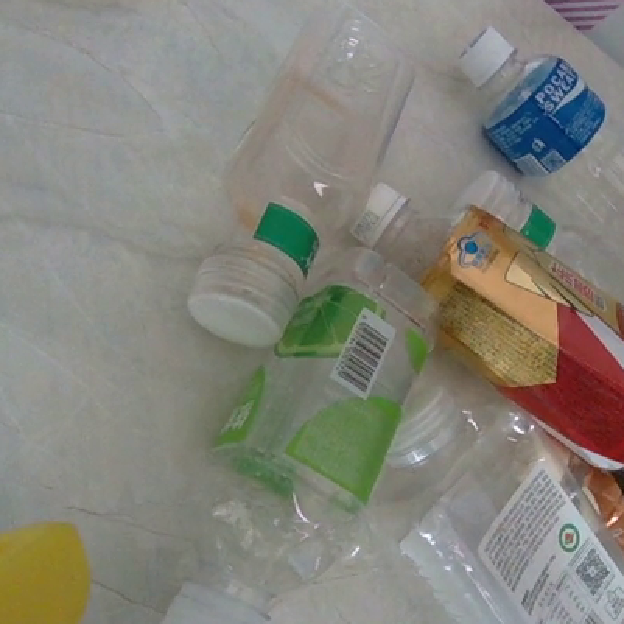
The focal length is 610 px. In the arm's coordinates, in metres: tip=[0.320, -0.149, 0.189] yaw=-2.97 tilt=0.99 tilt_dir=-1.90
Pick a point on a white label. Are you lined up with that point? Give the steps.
White label: pixel (573, 595)
Spot straight below the gripper: (116, 560)
Gap right in the picture ≈ 0.184 m
Gap up in the picture ≈ -0.016 m
Picture right, in the arm's axes = (cos(yaw), sin(yaw)) = (cos(-2.97), sin(-2.97)) = (-0.985, -0.171)
Picture up, in the arm's axes = (-sin(yaw), cos(yaw)) = (0.171, -0.985)
Move = gap right × picture right + gap up × picture up = 0.184 × (-0.985, -0.171) + (-0.016) × (0.171, -0.985) = (-0.184, -0.016) m
New position = tip + move = (0.320, -0.149) + (-0.184, -0.016) = (0.136, -0.165) m
Distance to move = √((-0.184)² + (-0.016)²) = 0.185 m
Lined up (within 0.02 m)? 0.185 ≥ 0.02, so no
